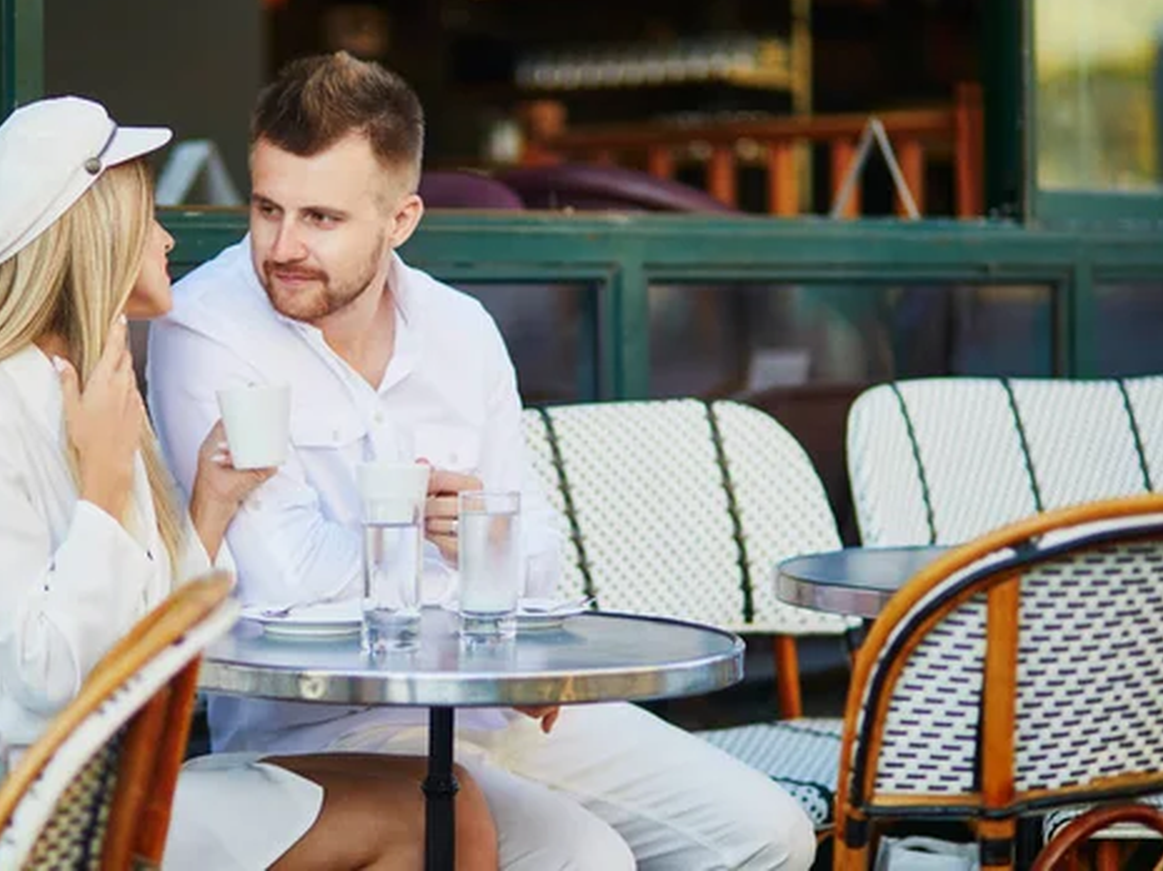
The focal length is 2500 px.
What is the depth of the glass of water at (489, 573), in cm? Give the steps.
Edges: (488, 491), (488, 637)
Actual span ≈ 15.8 cm
Span in pixels = 637 - 491 = 146 px
Distance = focal length · actual span / span in pixels = 2500 · 15.8 / 146 = 270.5 cm
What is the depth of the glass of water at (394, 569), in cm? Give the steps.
Edges: (394, 462), (394, 650)
Actual span ≈ 20.0 cm
Span in pixels = 650 - 462 = 188 px
Distance = focal length · actual span / span in pixels = 2500 · 20.0 / 188 = 266.0 cm
